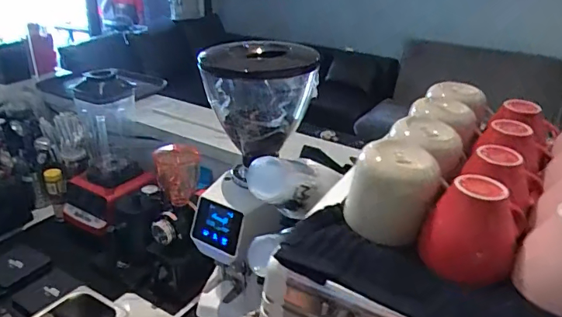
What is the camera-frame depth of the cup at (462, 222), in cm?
44.6
